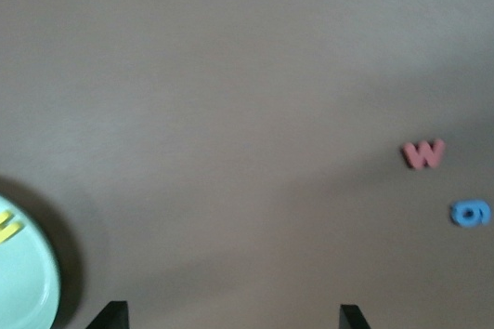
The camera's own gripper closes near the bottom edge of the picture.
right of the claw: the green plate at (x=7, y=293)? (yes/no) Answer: no
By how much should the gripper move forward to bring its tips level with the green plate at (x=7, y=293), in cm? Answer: 20.3
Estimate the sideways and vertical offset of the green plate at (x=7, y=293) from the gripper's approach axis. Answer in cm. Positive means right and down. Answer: -25.1, 6.8
